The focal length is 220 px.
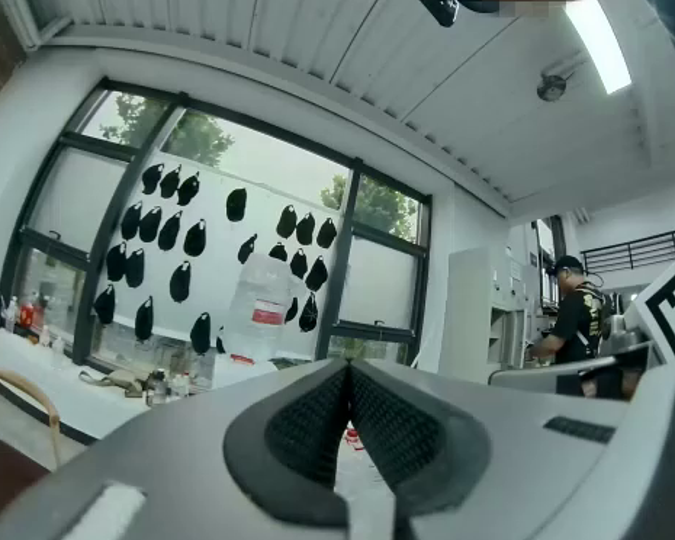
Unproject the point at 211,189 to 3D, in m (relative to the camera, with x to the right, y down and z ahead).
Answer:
(-0.941, -0.584, 1.427)

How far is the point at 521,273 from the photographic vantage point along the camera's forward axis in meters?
1.629

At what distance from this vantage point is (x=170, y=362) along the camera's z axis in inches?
48.67

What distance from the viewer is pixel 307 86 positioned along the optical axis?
1328 millimetres

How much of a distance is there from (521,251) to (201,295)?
378.3 centimetres

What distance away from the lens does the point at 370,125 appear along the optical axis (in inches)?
62.27

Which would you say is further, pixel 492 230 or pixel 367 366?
pixel 492 230

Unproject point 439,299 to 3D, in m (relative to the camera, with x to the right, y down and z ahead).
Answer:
(0.900, 0.275, 1.838)

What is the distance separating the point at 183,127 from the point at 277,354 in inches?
77.84

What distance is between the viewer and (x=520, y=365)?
1187 millimetres

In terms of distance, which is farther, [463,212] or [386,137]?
[463,212]

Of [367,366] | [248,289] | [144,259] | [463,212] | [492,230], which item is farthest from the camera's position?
[492,230]

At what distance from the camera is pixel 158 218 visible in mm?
1261

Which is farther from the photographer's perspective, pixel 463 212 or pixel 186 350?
pixel 463 212

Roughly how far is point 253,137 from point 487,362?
2.534 m

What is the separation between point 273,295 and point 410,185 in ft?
6.175

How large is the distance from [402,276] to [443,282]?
0.373 m

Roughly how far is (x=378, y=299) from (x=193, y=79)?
94.46 inches

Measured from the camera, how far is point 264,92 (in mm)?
1332

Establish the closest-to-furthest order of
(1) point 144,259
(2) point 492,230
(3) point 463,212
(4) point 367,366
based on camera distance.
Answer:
1. (4) point 367,366
2. (1) point 144,259
3. (3) point 463,212
4. (2) point 492,230

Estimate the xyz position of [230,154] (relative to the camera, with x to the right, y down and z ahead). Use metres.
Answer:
(-0.870, -0.914, 1.514)

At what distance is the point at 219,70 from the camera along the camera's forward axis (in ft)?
3.860

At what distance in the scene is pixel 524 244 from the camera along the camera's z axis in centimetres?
265.6
